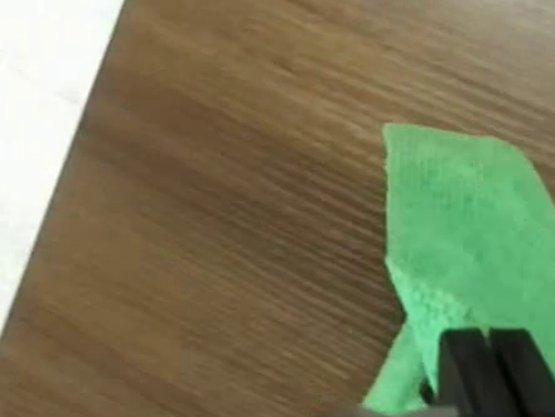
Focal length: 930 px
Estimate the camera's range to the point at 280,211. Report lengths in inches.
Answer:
About 13.4 in
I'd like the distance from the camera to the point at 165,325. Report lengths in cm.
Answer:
About 35.5 cm
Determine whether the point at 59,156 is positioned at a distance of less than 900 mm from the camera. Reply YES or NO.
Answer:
NO
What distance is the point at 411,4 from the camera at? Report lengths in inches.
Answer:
About 13.0 in
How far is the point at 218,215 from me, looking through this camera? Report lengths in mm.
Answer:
About 348 mm
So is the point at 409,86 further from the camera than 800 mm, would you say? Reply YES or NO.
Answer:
NO
